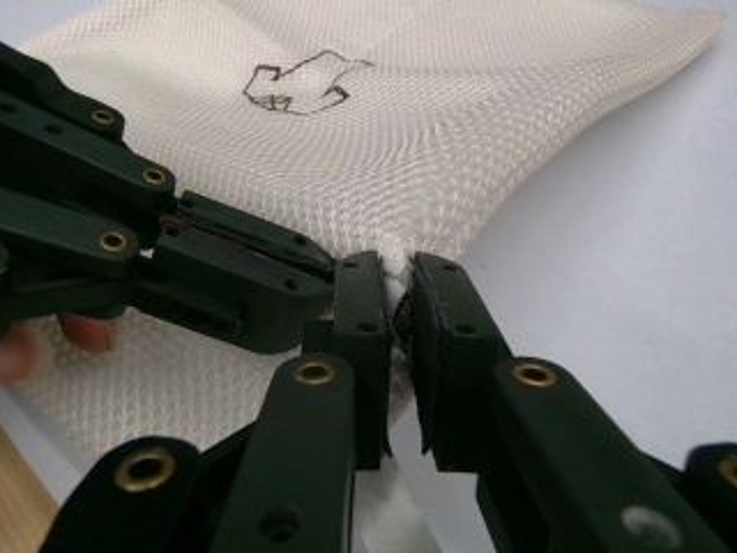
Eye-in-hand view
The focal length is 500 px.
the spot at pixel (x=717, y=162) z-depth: 22 centimeters
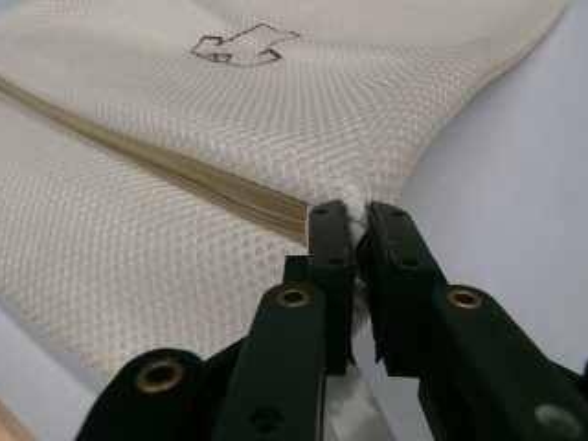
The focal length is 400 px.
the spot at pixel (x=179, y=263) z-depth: 14 centimeters
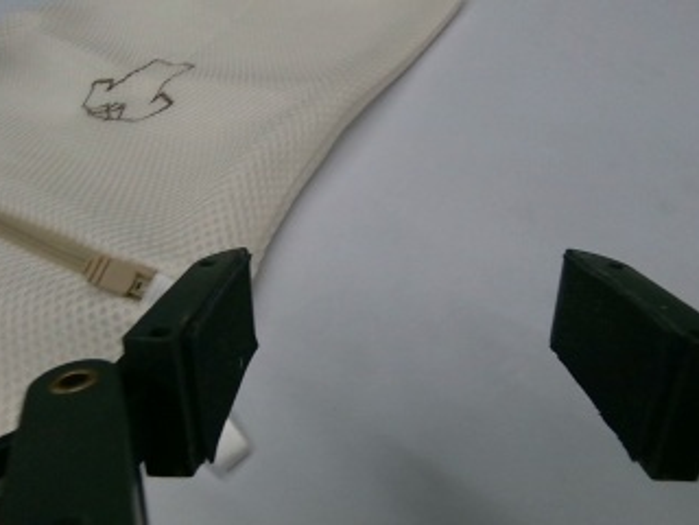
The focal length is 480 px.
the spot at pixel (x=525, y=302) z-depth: 17 centimeters
